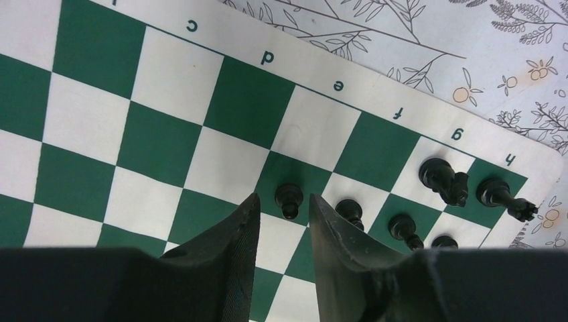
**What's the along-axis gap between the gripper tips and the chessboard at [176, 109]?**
Estimated 0.033 metres.

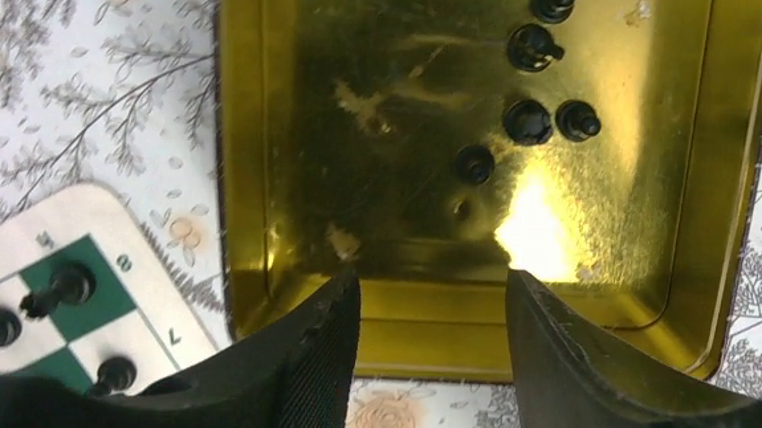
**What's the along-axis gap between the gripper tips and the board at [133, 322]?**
Estimated 0.039 metres.

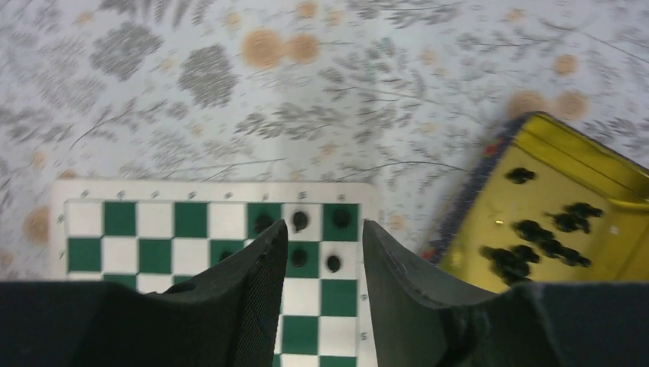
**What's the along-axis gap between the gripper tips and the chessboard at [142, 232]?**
Estimated 0.095 metres.

